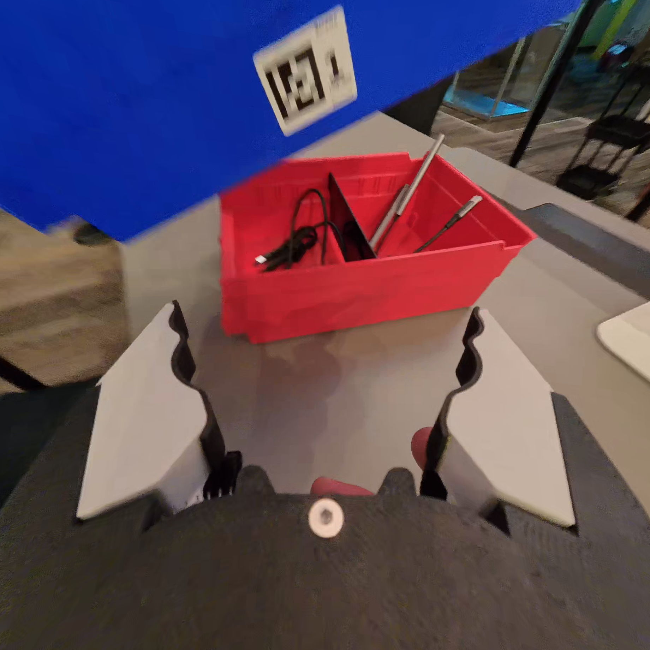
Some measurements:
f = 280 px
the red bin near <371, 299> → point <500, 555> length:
24.2 cm
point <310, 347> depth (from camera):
30.2 cm
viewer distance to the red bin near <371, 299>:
27.9 cm
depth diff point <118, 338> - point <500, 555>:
110.3 cm
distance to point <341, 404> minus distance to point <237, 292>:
3.4 cm
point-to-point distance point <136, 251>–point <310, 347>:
29.6 cm
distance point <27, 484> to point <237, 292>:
18.1 cm
